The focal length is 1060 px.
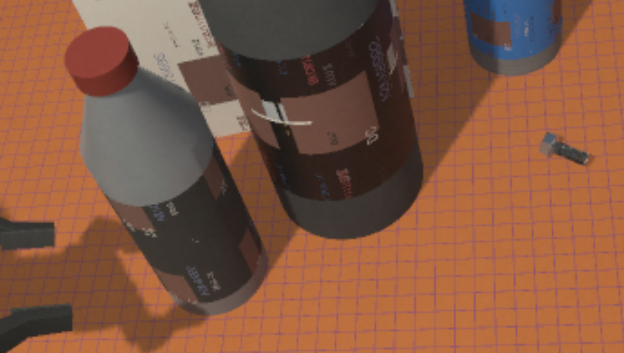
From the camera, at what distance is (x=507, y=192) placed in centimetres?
60.6

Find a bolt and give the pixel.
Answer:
[563, 151]

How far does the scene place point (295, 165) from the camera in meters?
0.558

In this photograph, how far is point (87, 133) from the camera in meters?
0.494

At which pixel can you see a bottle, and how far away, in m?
[165,176], 0.496 m

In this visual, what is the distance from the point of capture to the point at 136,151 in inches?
19.16
